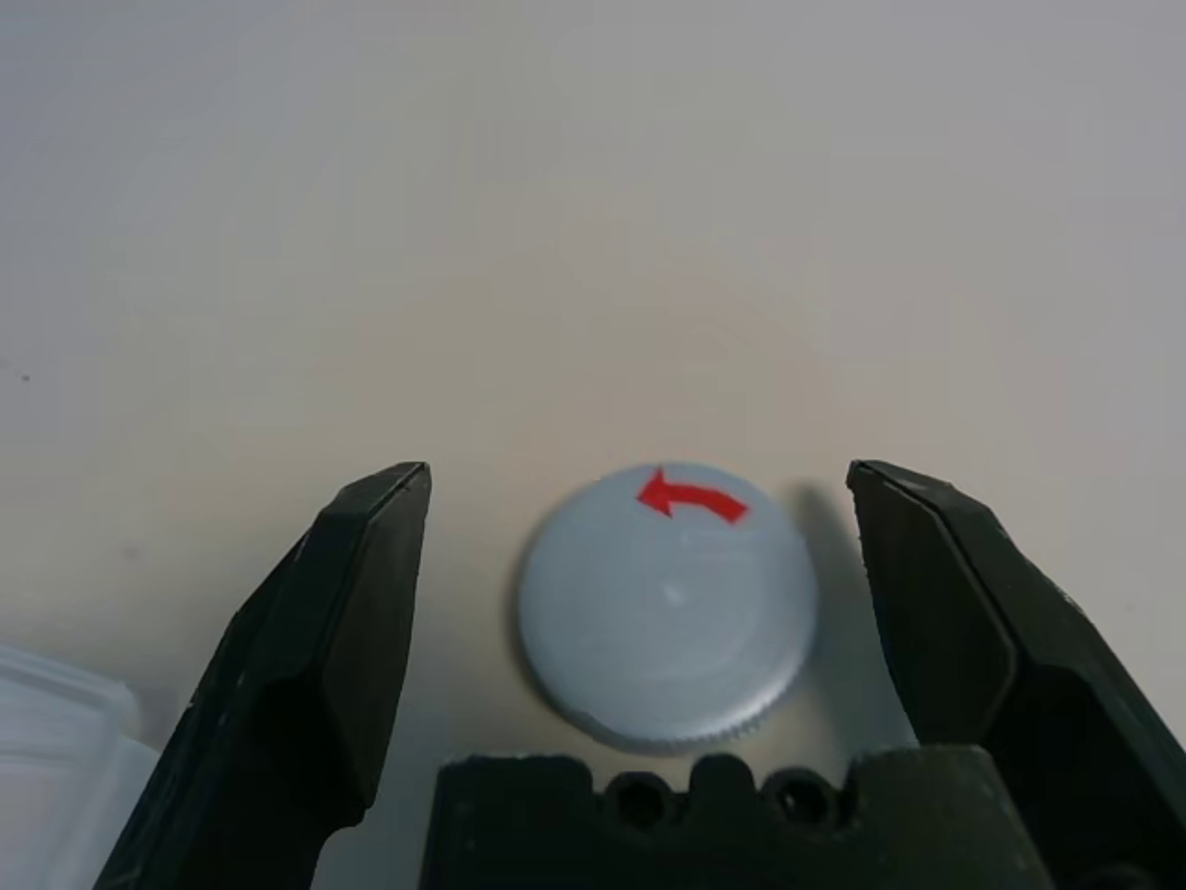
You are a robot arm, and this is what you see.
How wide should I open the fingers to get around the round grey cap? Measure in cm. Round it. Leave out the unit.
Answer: 5
